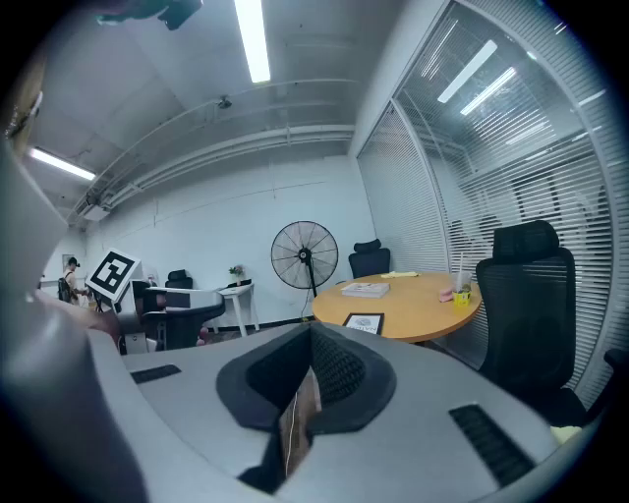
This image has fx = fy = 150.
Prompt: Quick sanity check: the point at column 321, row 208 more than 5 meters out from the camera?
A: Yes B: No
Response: B: No

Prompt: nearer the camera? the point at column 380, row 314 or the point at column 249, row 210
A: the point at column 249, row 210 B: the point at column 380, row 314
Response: B: the point at column 380, row 314

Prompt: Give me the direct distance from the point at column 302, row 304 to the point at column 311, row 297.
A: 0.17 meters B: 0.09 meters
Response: A: 0.17 meters

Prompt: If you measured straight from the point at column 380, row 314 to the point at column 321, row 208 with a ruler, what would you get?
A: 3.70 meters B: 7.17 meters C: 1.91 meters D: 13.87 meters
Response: C: 1.91 meters

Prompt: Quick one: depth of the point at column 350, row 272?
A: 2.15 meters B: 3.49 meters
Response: A: 2.15 meters

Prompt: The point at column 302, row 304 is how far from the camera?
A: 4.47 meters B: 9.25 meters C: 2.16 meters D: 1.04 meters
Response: C: 2.16 meters

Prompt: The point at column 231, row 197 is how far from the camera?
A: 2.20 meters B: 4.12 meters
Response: A: 2.20 meters

